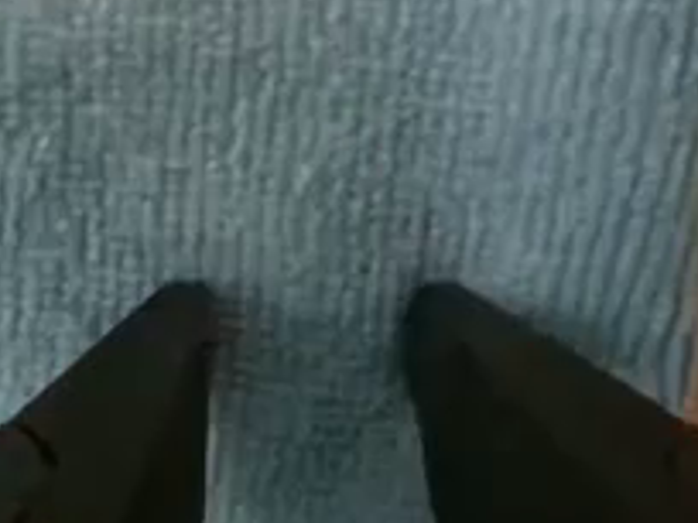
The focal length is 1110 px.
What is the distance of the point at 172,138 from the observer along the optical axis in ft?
0.353

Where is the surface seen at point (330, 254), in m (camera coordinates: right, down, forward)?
(-0.002, -0.001, 0.110)

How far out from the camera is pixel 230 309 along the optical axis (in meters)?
0.111

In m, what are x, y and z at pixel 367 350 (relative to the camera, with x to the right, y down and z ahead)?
(0.002, 0.009, 0.112)

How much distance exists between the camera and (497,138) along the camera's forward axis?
0.108 meters

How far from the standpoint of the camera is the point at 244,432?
4.48 inches

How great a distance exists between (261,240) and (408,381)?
0.020 meters

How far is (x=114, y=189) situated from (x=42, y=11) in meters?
0.019

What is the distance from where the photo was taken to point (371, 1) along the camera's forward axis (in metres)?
0.105

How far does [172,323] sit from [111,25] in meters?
0.031

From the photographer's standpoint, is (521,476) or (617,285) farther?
(617,285)

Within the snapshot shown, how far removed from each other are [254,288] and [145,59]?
25 mm

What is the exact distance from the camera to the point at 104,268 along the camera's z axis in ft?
0.363

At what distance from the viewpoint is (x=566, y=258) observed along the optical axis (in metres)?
0.110

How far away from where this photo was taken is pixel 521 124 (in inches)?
4.22

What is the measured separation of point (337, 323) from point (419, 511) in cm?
2.1

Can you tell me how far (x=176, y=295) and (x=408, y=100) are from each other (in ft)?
0.095

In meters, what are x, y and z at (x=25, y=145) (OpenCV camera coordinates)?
(-0.032, -0.012, 0.108)

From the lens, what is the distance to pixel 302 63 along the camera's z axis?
0.348 ft

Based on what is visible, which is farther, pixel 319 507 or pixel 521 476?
pixel 319 507
